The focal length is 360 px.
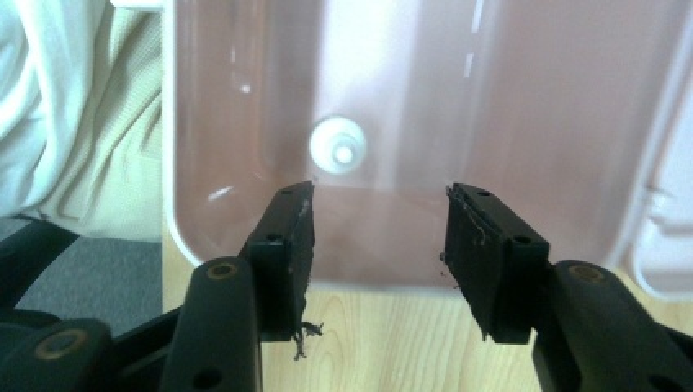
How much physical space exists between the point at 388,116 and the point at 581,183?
11.7 cm

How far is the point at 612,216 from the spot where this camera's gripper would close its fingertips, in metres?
0.094

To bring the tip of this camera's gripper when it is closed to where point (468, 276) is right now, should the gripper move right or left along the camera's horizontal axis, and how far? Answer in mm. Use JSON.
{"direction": "right", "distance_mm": 24}

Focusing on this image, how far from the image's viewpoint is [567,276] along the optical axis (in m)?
0.069

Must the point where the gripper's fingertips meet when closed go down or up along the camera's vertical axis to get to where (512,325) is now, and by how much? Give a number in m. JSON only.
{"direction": "down", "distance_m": 0.022}

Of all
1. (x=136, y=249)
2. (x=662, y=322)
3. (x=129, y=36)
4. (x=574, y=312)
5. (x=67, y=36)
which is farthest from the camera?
(x=136, y=249)

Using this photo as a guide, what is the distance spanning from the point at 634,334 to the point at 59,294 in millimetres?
1150

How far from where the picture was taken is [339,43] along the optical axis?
0.709 feet

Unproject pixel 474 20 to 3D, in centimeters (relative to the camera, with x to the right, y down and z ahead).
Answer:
(8.0, -10.8, 21.6)

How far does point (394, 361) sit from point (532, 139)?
0.656ft

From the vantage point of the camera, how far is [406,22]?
21.5 centimetres

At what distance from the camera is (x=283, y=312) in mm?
78

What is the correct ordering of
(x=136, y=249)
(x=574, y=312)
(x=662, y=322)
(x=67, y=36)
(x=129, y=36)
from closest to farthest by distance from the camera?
(x=574, y=312) → (x=67, y=36) → (x=129, y=36) → (x=662, y=322) → (x=136, y=249)

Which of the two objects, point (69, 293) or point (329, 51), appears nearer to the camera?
point (329, 51)

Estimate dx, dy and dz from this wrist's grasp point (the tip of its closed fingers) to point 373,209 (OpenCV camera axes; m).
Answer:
(0.009, 0.000, 0.115)

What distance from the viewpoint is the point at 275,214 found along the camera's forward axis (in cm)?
8.8

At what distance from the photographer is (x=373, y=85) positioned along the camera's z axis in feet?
0.735

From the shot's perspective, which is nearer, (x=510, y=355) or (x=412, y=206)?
(x=412, y=206)

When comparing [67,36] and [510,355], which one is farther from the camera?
[510,355]

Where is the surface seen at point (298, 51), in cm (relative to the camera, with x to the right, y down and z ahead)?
(-2.9, -8.9, 21.6)

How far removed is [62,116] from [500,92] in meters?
0.278

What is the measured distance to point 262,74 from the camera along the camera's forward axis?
218 millimetres

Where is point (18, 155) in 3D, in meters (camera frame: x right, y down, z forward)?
(-0.218, -0.027, 0.235)

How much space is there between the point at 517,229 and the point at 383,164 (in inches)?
6.38

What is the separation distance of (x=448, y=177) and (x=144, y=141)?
0.726 ft

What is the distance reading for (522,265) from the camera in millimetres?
76

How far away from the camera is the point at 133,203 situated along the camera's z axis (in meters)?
0.276
